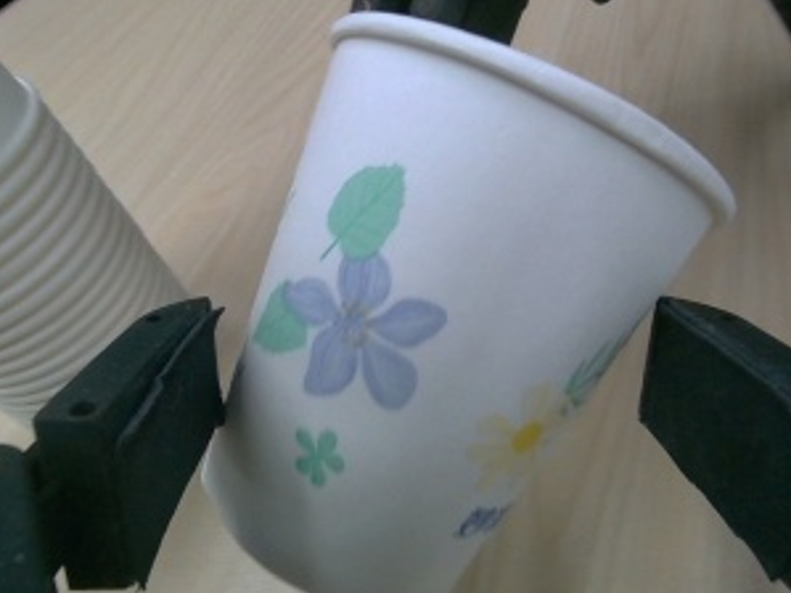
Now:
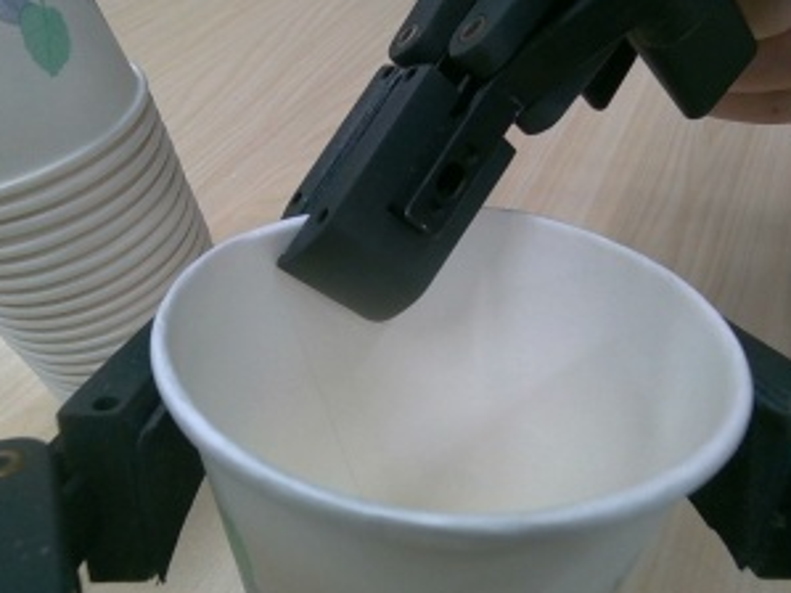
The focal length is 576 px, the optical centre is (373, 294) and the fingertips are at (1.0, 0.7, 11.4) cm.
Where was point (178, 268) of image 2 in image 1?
[115, 282]
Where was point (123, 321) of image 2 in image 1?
[67, 343]
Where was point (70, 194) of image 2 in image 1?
out of view
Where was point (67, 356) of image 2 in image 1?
[24, 385]
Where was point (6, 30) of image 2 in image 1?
out of view
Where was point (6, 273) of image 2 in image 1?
out of view
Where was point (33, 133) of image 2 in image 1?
out of view
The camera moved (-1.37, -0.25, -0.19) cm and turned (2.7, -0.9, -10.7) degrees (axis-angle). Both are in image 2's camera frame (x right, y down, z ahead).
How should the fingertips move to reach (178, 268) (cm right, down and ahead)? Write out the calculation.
Match in image 1: (115, 282)
Lens distortion: small
Without the rotation = (115, 282) rotated by (-2.7, 0.9, 10.7) degrees = (130, 263)
Disparity in x = 130 - 178 = -48 px
Pixels from centre = 130 - 373 = -243 px
Depth = (focal length × move right - pixels from centre × move ahead) / disparity = (576 × (-1.37) - (-243) × (-0.19)) / (-48) = (-789.12 - 46.17) / (-48) = -835.29 / (-48) = 17.4 cm
Right of the camera = (x - centre x) × depth / focal length = (178 - 373) × 17.4 / 576 = -5.9 cm
Down from the camera = (y - centre y) × depth / focal length = (268 - 294) × 17.4 / 576 = -0.8 cm
Offset = (right, down, depth) - fingertips = (-5.9, -0.8, 17.4) - (1.0, 0.7, 11.4) = (-6.9, -1.5, 6.0) cm
Is that point where the fingertips would close? no
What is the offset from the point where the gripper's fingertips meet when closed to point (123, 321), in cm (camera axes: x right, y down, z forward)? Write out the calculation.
Match in image 1: (67, 343)
Lens distortion: small
Without the rotation = (67, 343) rotated by (-2.7, 0.9, 10.7) degrees = (71, 313)
Disparity in x = 71 - 123 = -52 px
Pixels from centre = 71 - 373 = -302 px
Depth = (focal length × move right - pixels from centre × move ahead) / disparity = (576 × (-1.37) - (-302) × (-0.19)) / (-52) = (-789.12 - 57.38) / (-52) = -846.5 / (-52) = 16.3 cm
Right of the camera = (x - centre x) × depth / focal length = (123 - 373) × 16.3 / 576 = -7.1 cm
Down from the camera = (y - centre y) × depth / focal length = (321 - 294) × 16.3 / 576 = 0.8 cm
Offset = (right, down, depth) - fingertips = (-7.1, 0.8, 16.3) - (1.0, 0.7, 11.4) = (-8.1, 0.1, 4.9) cm
Is that point where the fingertips would close? no
